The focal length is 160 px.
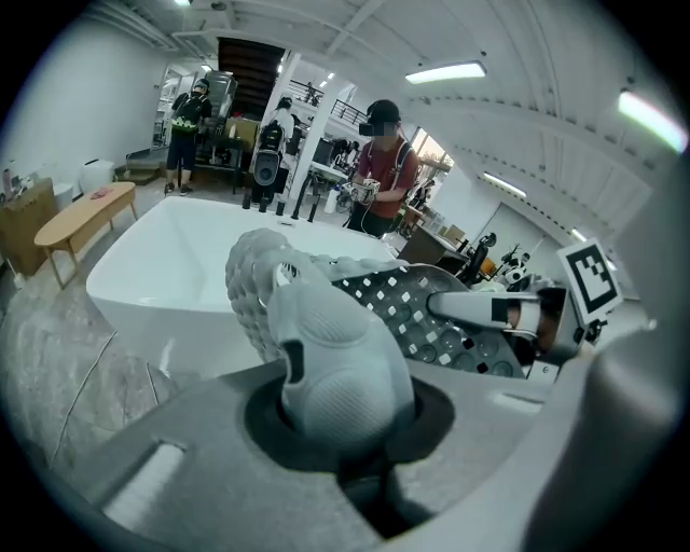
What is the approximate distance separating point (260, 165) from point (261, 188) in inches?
15.65

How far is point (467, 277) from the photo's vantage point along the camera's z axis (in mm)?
1577

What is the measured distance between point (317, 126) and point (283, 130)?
96.0 centimetres

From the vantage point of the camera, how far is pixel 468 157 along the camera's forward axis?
3.146 meters

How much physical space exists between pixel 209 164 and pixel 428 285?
10.733 ft

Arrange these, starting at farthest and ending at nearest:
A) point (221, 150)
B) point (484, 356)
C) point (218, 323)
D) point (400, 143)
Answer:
point (221, 150)
point (400, 143)
point (218, 323)
point (484, 356)

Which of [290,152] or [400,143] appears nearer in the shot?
[400,143]

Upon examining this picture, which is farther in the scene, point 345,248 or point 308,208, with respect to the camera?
point 308,208

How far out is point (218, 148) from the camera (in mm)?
1814

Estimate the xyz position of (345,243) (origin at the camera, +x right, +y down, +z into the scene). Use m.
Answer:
(0.011, -0.188, 1.029)

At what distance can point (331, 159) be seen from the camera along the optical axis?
117.17 inches

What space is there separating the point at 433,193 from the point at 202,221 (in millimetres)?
6726

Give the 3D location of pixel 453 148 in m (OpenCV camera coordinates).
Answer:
(2.784, -3.166, 3.079)

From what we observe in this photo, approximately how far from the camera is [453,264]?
1.897m

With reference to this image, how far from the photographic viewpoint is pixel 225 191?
2.090 meters

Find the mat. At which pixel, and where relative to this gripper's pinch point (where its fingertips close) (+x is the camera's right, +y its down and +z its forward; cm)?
(394, 308), offset (5.0, -1.2, 7.0)

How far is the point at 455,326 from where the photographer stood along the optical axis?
12.9 cm

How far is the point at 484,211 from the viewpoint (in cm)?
406.9
